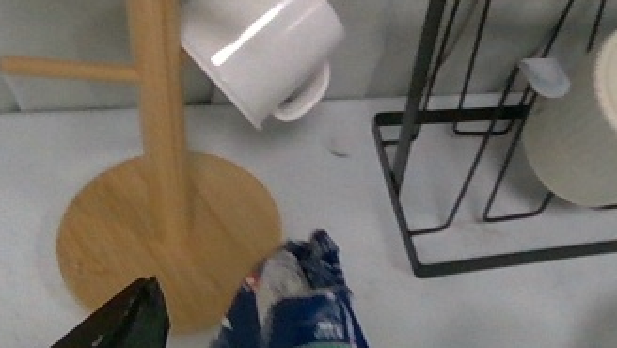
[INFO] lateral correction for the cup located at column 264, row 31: Left
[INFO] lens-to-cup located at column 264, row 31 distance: 0.352 meters
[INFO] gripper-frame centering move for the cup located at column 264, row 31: Left by 0.068 meters and down by 0.067 meters
